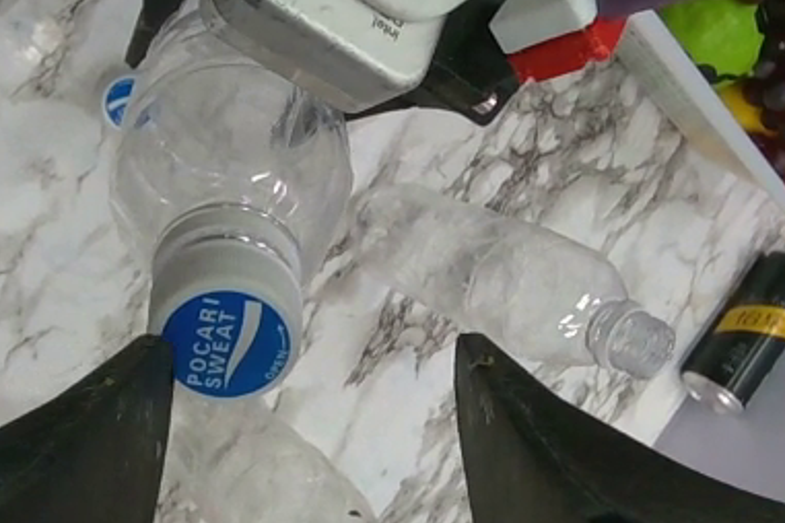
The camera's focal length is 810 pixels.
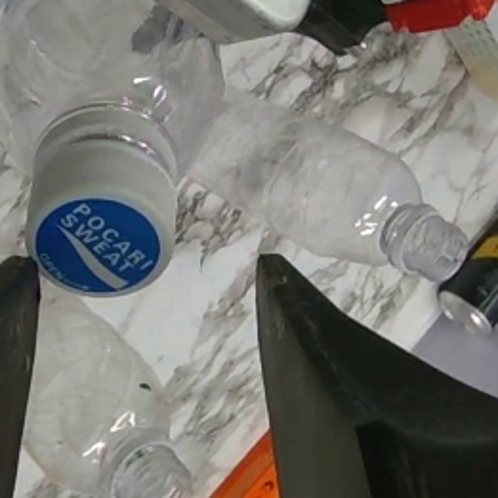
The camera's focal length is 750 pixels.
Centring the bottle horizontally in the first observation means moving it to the right.
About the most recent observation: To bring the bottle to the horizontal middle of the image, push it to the left.
